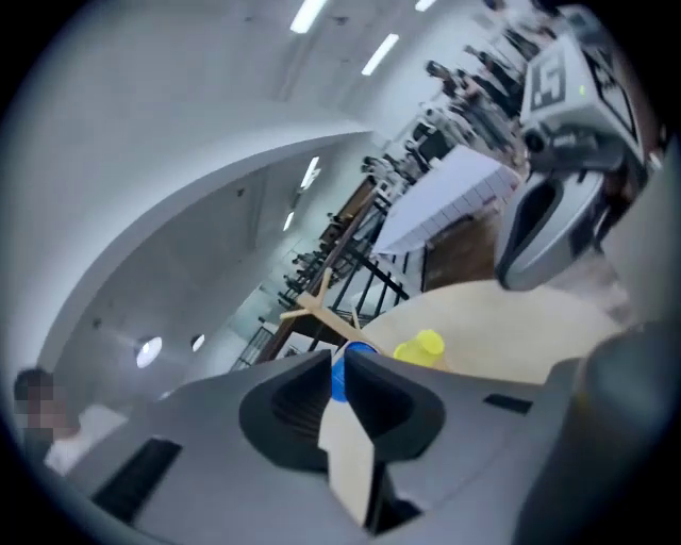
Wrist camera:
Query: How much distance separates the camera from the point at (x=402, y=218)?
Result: about 1175 millimeters
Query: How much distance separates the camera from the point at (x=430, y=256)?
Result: about 2054 millimeters
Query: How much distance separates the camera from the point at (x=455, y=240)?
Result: about 1790 millimeters
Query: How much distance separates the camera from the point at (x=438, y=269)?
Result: about 1749 millimeters
